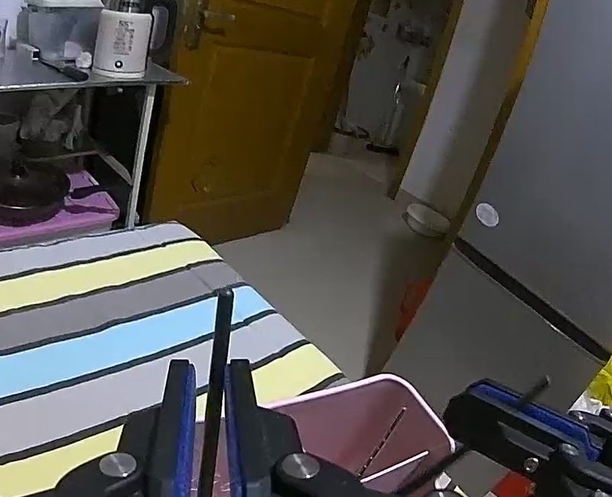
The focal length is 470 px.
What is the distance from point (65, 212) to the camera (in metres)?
1.167

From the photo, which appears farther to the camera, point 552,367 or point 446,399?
point 446,399

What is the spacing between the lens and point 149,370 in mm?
378

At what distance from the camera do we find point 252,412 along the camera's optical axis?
0.094m

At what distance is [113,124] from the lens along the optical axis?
55.29 inches

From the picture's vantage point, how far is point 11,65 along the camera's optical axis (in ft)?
3.290

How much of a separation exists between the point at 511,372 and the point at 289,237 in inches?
52.83

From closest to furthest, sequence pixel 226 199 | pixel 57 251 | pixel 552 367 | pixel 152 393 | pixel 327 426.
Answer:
1. pixel 327 426
2. pixel 152 393
3. pixel 57 251
4. pixel 552 367
5. pixel 226 199

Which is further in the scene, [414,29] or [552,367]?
[414,29]

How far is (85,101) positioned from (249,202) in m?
0.792

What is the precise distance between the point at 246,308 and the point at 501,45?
103.05 inches

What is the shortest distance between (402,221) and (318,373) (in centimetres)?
247.6

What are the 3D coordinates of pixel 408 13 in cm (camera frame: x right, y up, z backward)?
(93.8, 194.5, -353.0)

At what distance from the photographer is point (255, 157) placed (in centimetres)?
181.2

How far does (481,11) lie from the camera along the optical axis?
2431 millimetres

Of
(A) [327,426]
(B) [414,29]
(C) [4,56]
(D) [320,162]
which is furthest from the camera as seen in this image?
(B) [414,29]

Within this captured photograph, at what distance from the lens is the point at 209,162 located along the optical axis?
1.624m

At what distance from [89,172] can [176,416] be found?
4.859ft

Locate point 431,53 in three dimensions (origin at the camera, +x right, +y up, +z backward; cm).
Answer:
(112.6, 162.2, -363.9)

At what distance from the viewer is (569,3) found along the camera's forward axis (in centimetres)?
79.0

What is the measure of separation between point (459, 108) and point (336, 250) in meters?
1.309

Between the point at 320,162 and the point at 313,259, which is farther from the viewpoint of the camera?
the point at 320,162

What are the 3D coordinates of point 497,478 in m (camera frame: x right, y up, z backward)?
(0.557, -0.617, -1.107)
